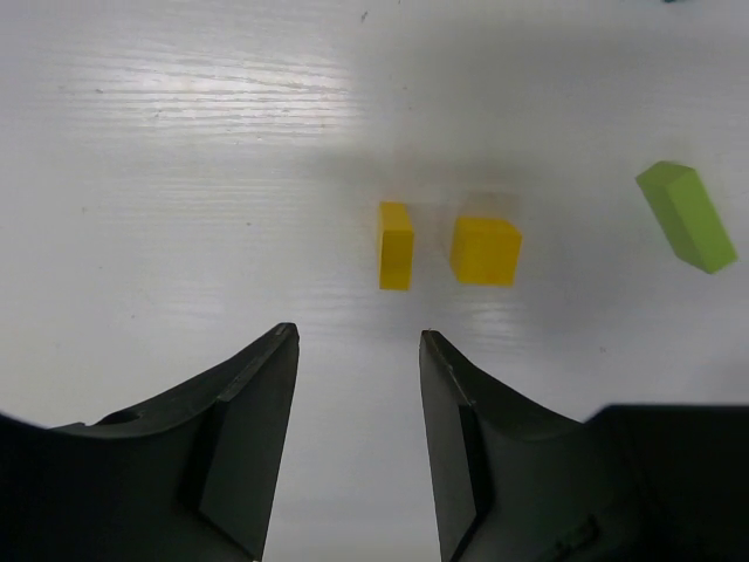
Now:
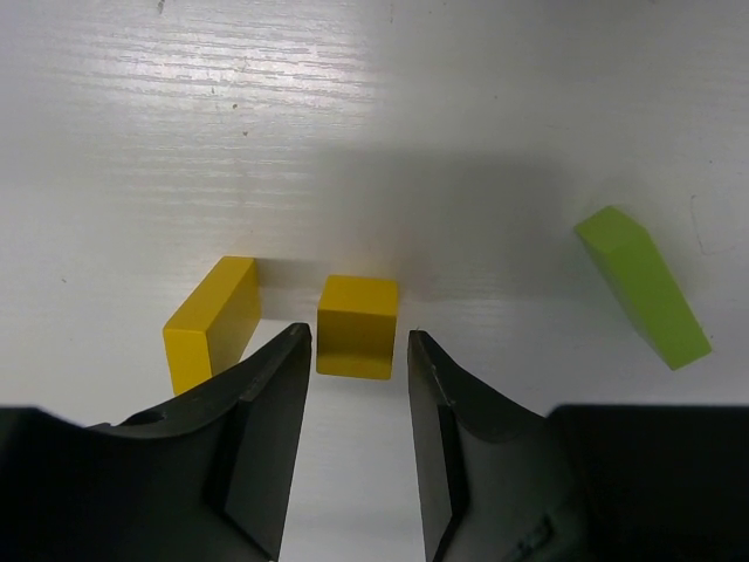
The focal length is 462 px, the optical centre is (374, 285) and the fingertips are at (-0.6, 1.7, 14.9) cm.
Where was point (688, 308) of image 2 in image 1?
[723, 230]
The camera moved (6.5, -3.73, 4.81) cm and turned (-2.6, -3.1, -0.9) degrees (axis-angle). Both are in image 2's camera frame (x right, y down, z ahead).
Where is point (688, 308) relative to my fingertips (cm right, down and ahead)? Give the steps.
Same point in image 1: (723, 230)
Lens distortion: small
Without the rotation = (723, 230) rotated by (2.6, 3.1, 0.9) degrees = (767, 212)
Shift in y = 212 − 308 = -96 px
Pixels from centre = 212 − 285 = -73 px
Depth = (focal length × move down − pixels from centre × move ahead) ÷ shift = (462 × (-3.73) − (-73) × 4.81) ÷ (-96) = (-1723.26 − (-351.13)) ÷ (-96) = -1372.13 ÷ (-96) = 14.3 cm
Right of the camera ≈ 9.9 cm
Down from the camera ≈ 0.7 cm
From the fingertips = (right, down, depth) − fingertips = (9.9, 0.7, 14.3) − (-0.6, 1.7, 14.9) = (10.5, -1.0, -0.6) cm
Between the fingers? no
